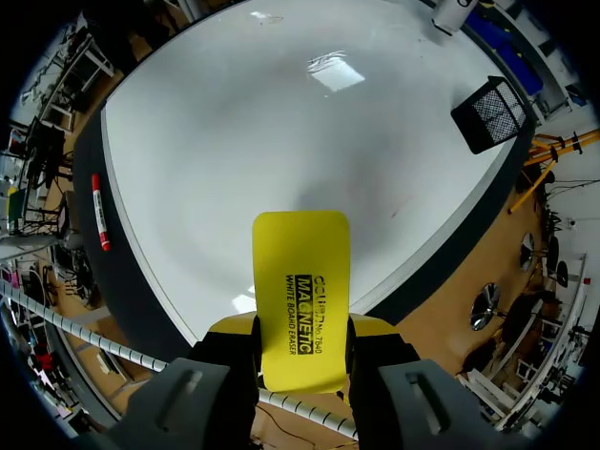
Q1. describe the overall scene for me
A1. A gripper is holding a yellow magnetic whiteboard eraser over a glossy white surface with a dark border. A red and white marker lies on the left border and a black mesh holder sits near the right edge. Around it is a cluttered room with a brown floor, stands and assorted equipment.

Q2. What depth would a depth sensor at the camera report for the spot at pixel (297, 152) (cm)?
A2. 19.6

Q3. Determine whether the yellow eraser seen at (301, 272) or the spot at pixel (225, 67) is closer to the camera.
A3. yellow eraser seen at (301, 272)

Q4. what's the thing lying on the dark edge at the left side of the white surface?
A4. A red and white marker

